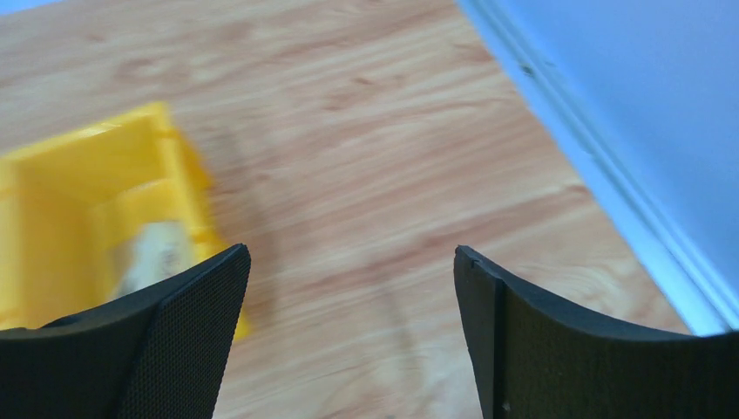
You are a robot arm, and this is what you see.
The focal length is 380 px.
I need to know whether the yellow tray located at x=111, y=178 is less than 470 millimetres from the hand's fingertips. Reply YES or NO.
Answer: YES.
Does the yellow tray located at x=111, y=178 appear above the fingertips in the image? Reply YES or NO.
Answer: YES.
